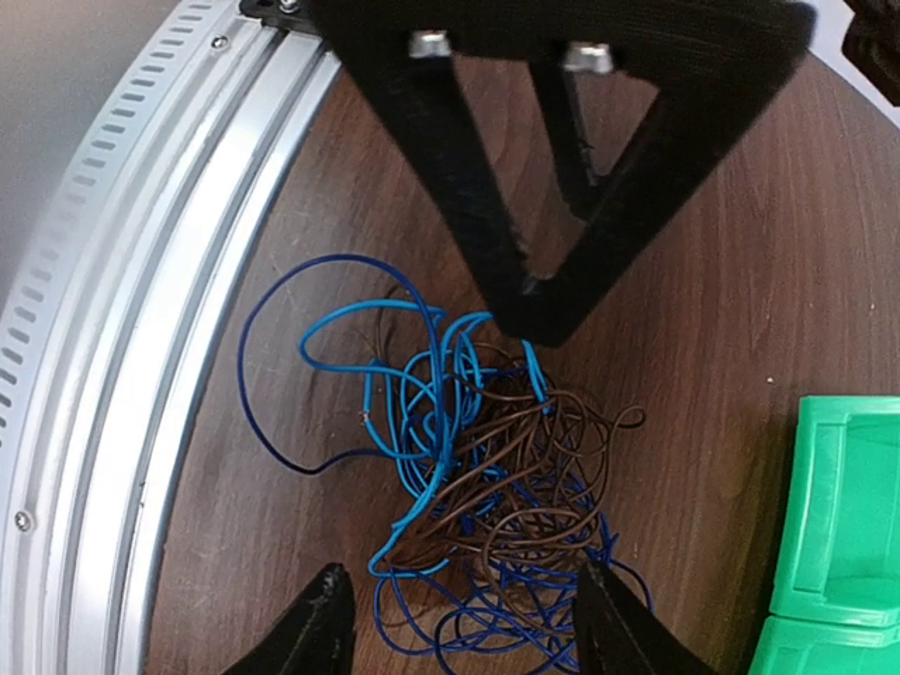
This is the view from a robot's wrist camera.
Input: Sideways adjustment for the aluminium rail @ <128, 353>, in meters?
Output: Left: 0.152 meters
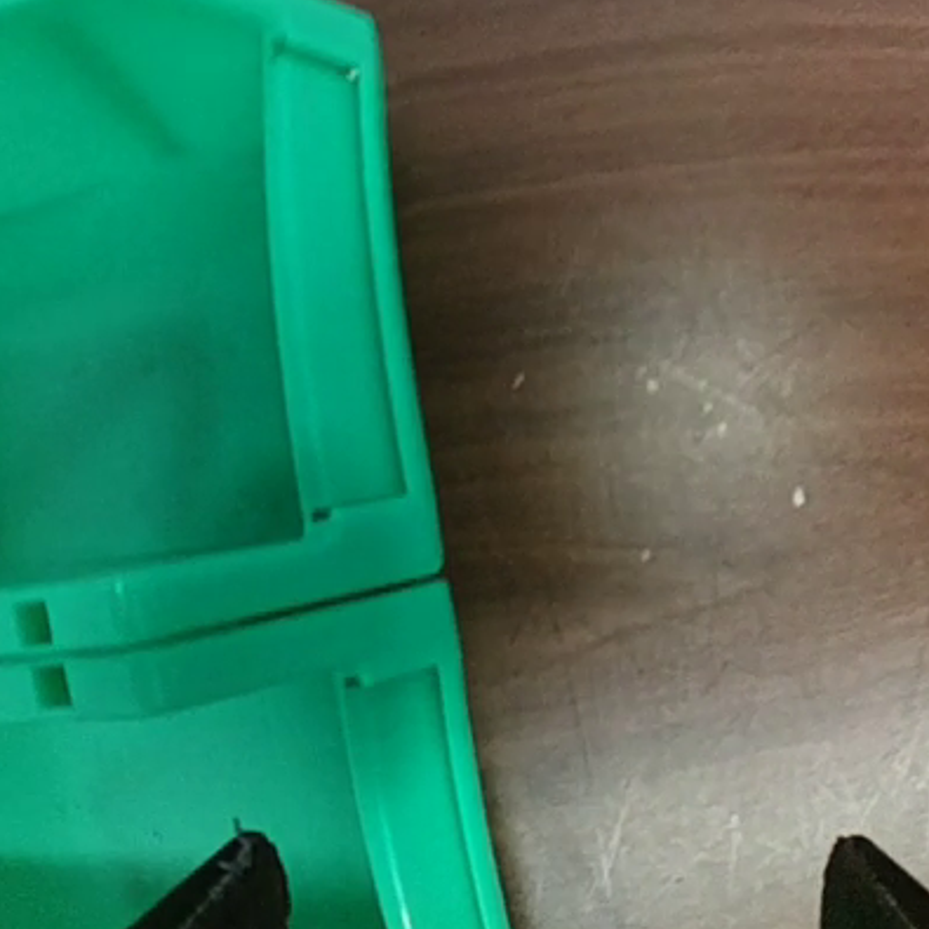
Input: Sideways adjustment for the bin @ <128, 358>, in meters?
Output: Left: 0.106 meters
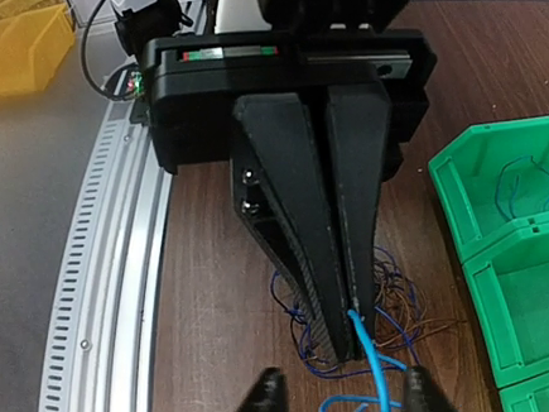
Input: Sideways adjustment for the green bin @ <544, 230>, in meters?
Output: Right: 0.176 meters
